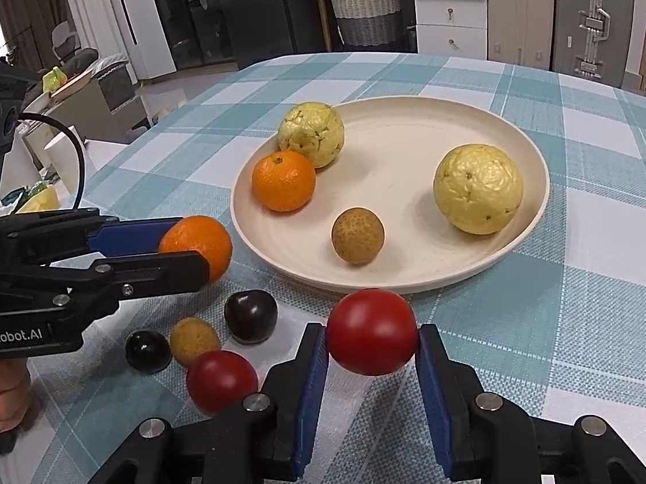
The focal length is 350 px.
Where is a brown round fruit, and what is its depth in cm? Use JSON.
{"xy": [358, 234], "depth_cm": 18.0}
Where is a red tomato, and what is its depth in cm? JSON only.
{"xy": [371, 333], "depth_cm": 11.2}
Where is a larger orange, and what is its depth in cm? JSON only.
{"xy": [202, 234], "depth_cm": 16.5}
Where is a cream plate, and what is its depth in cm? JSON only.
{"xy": [397, 138], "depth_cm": 28.2}
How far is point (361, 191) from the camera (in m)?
0.241
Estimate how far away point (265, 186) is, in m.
0.217
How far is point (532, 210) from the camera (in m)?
0.188
